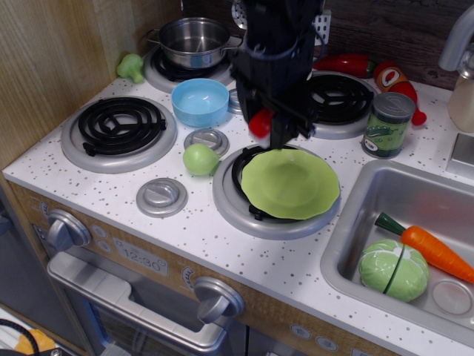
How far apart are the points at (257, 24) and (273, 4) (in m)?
0.019
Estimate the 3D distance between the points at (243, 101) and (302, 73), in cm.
6.1
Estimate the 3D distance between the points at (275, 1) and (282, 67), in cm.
5.4
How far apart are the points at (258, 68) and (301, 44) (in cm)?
3.7
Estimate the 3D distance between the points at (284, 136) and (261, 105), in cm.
5.5
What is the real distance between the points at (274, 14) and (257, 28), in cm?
2.3
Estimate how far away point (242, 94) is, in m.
0.394
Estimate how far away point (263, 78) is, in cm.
35.4
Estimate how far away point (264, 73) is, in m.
0.348
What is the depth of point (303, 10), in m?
0.300
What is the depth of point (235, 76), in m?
0.405
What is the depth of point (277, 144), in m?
0.401
